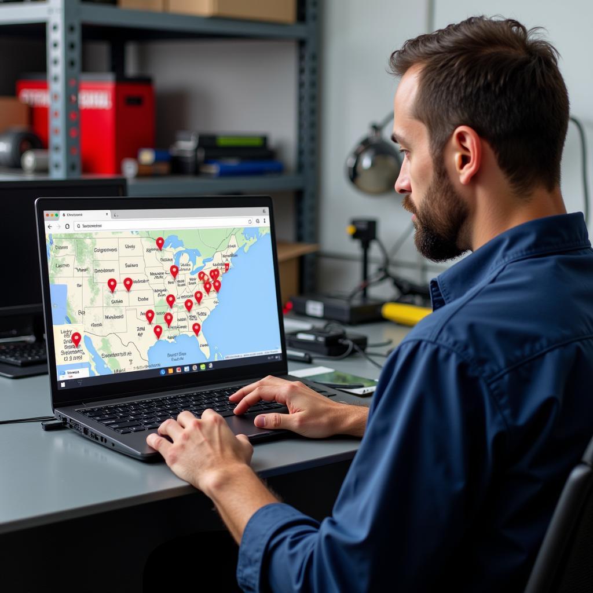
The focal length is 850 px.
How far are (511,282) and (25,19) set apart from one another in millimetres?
1552

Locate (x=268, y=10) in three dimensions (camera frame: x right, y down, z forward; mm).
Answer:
(-76, -779, 2305)

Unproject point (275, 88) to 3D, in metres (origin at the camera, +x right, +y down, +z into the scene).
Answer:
(-0.06, -0.63, 2.58)

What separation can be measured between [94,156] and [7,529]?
166 centimetres

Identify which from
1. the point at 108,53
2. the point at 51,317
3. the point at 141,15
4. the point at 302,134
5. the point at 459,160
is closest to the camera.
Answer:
the point at 459,160

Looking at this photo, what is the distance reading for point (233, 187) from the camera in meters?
2.33

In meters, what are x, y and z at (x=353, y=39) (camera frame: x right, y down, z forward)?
(0.16, -0.72, 2.38)

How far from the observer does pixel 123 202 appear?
4.24ft

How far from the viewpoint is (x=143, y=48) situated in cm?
298

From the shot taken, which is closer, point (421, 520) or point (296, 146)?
point (421, 520)

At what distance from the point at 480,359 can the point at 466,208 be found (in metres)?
0.23

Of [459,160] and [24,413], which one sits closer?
[459,160]

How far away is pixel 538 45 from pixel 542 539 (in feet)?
1.79

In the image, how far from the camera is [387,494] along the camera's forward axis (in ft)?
2.56

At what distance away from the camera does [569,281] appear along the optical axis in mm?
874

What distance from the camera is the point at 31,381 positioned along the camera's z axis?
1.46m

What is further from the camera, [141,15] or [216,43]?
[216,43]

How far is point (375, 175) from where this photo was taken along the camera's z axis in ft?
7.07

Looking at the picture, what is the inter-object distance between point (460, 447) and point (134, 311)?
652 millimetres

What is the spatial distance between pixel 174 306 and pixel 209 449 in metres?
0.34

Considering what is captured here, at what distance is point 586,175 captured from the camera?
6.33 feet

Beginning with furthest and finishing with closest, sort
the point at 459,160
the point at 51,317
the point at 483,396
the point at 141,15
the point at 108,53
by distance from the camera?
the point at 108,53 → the point at 141,15 → the point at 51,317 → the point at 459,160 → the point at 483,396

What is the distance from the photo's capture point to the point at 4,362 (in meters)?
1.56
